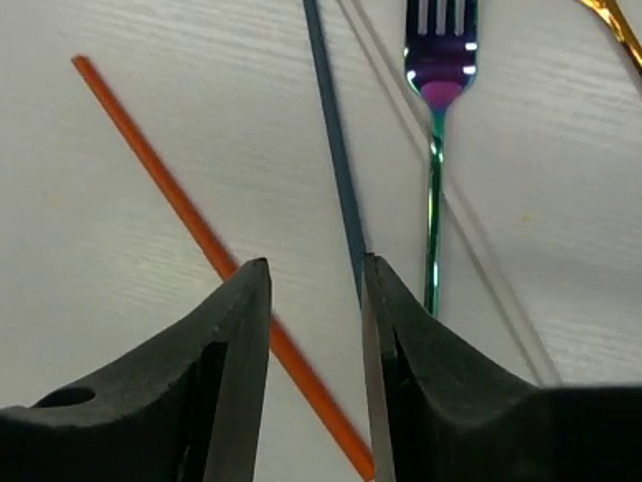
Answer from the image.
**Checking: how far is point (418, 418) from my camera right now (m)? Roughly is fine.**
0.06 m

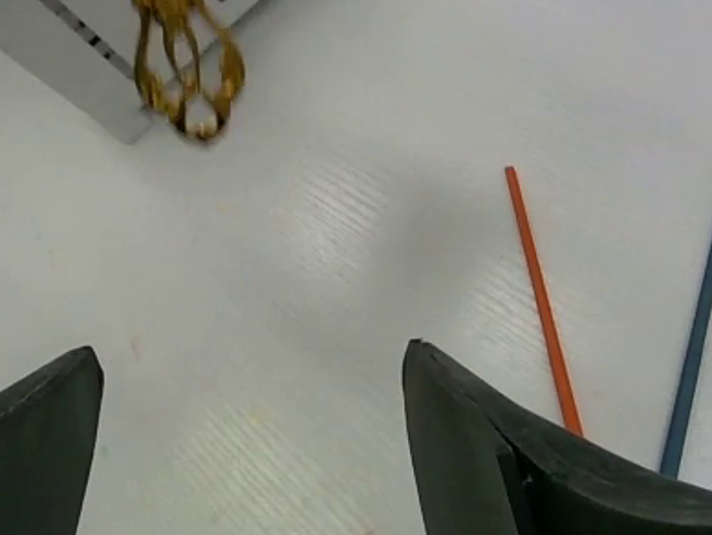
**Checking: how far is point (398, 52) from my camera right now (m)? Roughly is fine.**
0.37 m

